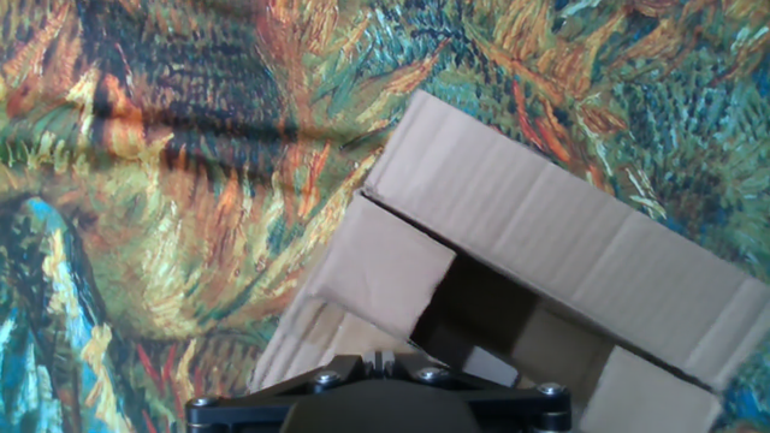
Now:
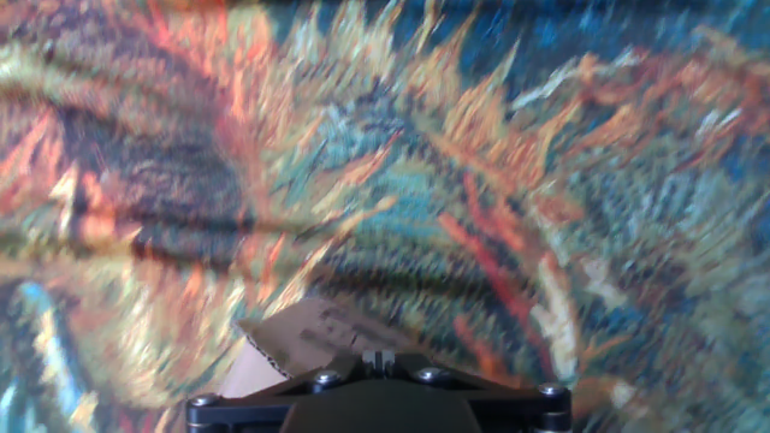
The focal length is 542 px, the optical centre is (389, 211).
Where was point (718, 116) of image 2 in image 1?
[750, 31]
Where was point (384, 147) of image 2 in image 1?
[432, 54]
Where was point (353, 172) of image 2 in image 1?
[400, 80]
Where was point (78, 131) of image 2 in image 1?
[101, 28]
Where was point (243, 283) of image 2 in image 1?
[283, 196]
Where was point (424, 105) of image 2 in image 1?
[473, 11]
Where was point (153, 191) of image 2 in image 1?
[185, 96]
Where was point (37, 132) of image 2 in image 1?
[53, 28]
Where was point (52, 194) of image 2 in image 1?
[69, 96]
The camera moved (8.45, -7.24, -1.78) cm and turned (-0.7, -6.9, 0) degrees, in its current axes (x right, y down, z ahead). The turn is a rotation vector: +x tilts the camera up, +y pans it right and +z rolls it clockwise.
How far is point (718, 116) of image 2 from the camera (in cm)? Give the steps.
In image 1: (750, 31)
Lens distortion: small
With the camera's turn undone = (750, 31) rotated by (0.7, 6.9, 0) degrees = (855, 6)
Parallax in x = 855 - 718 = 137 px
Pixels from centre = 855 - 389 = 466 px
Depth = (focal length * move right - pixels from centre * move ahead) / parallax = (542 * 8.45 - 466 * (-1.78)) / 137 = (4579.9 - (-829.48)) / 137 = 5409.38 / 137 = 39.5 cm
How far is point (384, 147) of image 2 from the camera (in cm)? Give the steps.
In image 1: (432, 54)
Lens distortion: small
With the camera's turn undone = (432, 54) rotated by (0.7, 6.9, 0) degrees = (499, 44)
Parallax in x = 499 - 384 = 115 px
Pixels from centre = 499 - 389 = 110 px
Depth = (focal length * move right - pixels from centre * move ahead) / parallax = (542 * 8.45 - 110 * (-1.78)) / 115 = (4579.9 - (-195.8)) / 115 = 4775.7 / 115 = 41.5 cm
